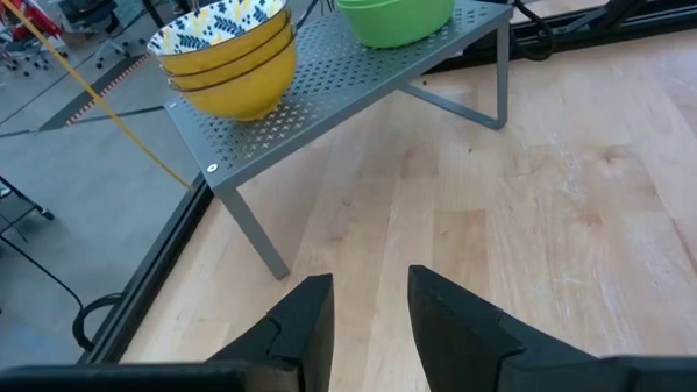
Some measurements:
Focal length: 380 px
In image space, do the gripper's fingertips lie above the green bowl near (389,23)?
no

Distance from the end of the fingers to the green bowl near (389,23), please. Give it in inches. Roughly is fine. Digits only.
11

